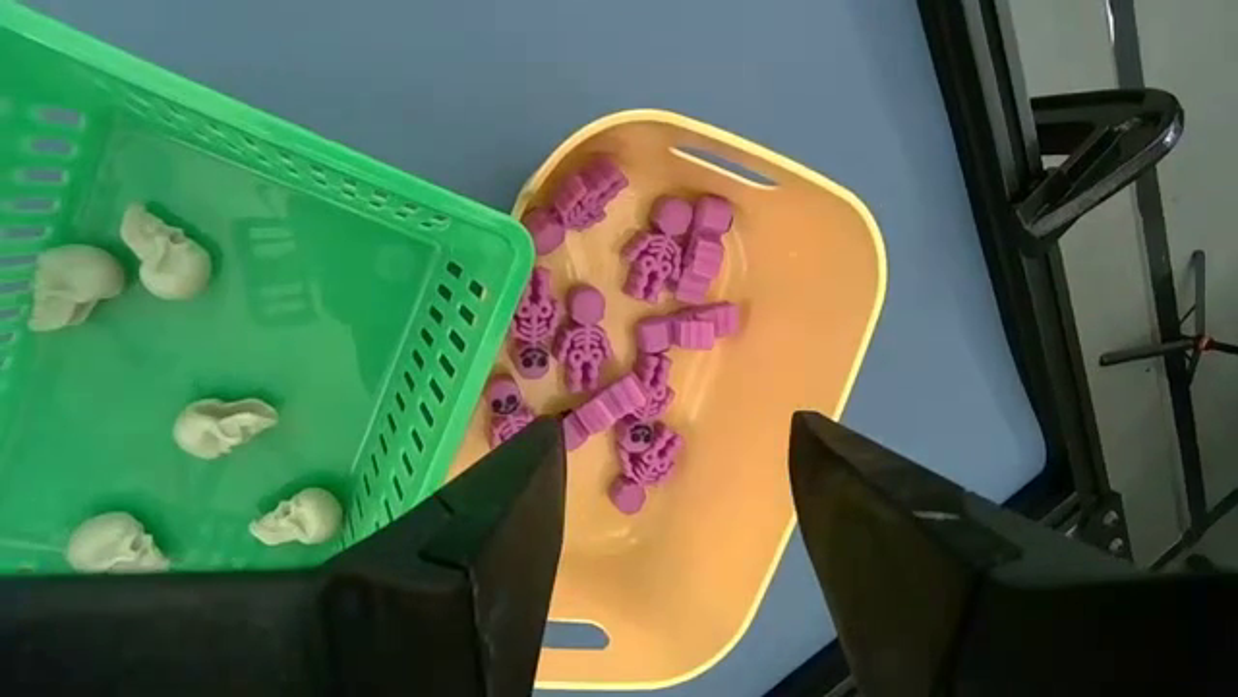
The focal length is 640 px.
Please work out how wide the cream skull at (302, 521) is.
1.4 cm.
Estimate the distance that separates the cream skull at (302, 521) and the green tray at (345, 320).
6.0 cm.
Find the depth of the green tray at (345, 320).
18.5 cm.
Please identify which of the cream skull at (302, 521) and the orange tray at (668, 568) is nearest the camera.
The cream skull.
